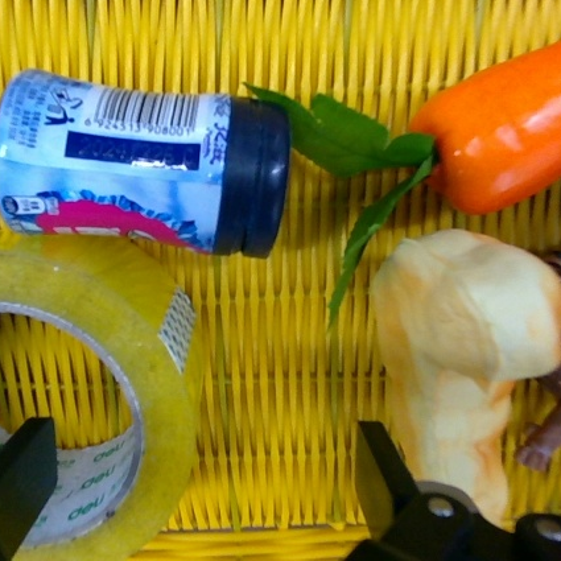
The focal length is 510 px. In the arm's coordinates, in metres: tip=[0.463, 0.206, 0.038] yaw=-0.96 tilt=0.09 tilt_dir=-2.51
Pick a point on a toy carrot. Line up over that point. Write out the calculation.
Toy carrot: pixel (537, 112)
Going straight down, the gripper lands at: (216, 379)
Gap right in the picture: about 0.096 m
Gap up in the picture: about 0.099 m
Picture right, in the arm's axes = (cos(yaw), sin(yaw)) = (cos(-0.96), sin(-0.96)) = (0.574, -0.819)
Picture up, in the arm's axes = (-sin(yaw), cos(yaw)) = (0.819, 0.574)
Move = gap right * picture right + gap up * picture up = 0.096 * (0.574, -0.819) + 0.099 * (0.819, 0.574) = (0.136, -0.022) m
Goal = tip + move = (0.463, 0.206) + (0.136, -0.022) = (0.599, 0.184) m
Length of the move = sqrt(0.136^2 + (-0.022)^2) = 0.138 m
Lined up to begin with (within 0.02 m)? 0.138 >= 0.02, so no
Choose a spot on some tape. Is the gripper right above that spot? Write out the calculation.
Tape: pixel (4, 383)
Going straight down, the gripper lands at: (216, 379)
Gap right in the picture: about -0.084 m
Gap up in the picture: about -0.001 m
Picture right, in the arm's axes = (cos(yaw), sin(yaw)) = (cos(-0.96), sin(-0.96)) = (0.574, -0.819)
Picture up, in the arm's axes = (-sin(yaw), cos(yaw)) = (0.819, 0.574)
Move = gap right * picture right + gap up * picture up = -0.084 * (0.574, -0.819) + (-0.001) * (0.819, 0.574) = (-0.049, 0.068) m
Goal = tip + move = (0.463, 0.206) + (-0.049, 0.068) = (0.414, 0.274) m
Length of the move = sqrt((-0.049)^2 + 0.068^2) = 0.084 m
Lined up (within 0.02 m)? 0.084 >= 0.02, so no
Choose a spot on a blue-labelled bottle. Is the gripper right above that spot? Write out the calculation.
Blue-labelled bottle: pixel (143, 164)
Going straight down, the gripper lands at: (216, 379)
Gap right in the picture: about -0.014 m
Gap up in the picture: about 0.086 m
Picture right, in the arm's axes = (cos(yaw), sin(yaw)) = (cos(-0.96), sin(-0.96)) = (0.574, -0.819)
Picture up, in the arm's axes = (-sin(yaw), cos(yaw)) = (0.819, 0.574)
Move = gap right * picture right + gap up * picture up = -0.014 * (0.574, -0.819) + 0.086 * (0.819, 0.574) = (0.062, 0.061) m
Goal = tip + move = (0.463, 0.206) + (0.062, 0.061) = (0.525, 0.267) m
Length of the move = sqrt(0.062^2 + 0.061^2) = 0.087 m
Lined up (within 0.02 m)? 0.087 >= 0.02, so no
